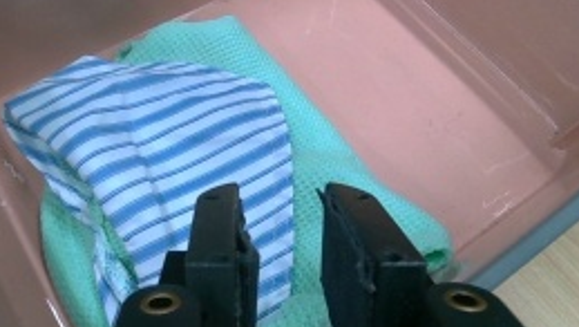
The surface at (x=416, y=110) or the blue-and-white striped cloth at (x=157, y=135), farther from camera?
surface at (x=416, y=110)

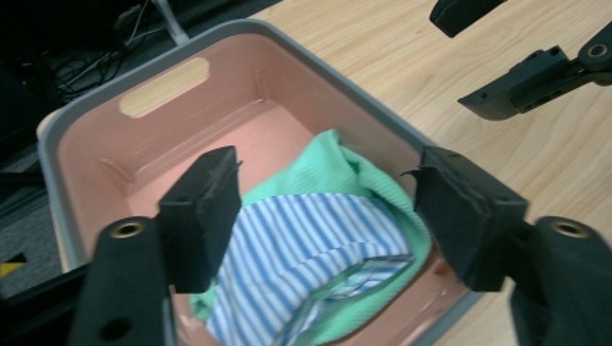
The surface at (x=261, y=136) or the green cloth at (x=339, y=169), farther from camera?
surface at (x=261, y=136)

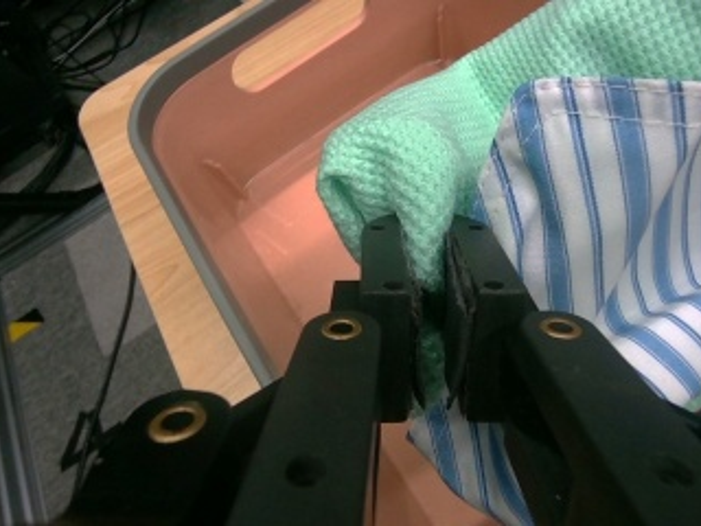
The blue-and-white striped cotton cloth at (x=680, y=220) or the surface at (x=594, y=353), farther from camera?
blue-and-white striped cotton cloth at (x=680, y=220)

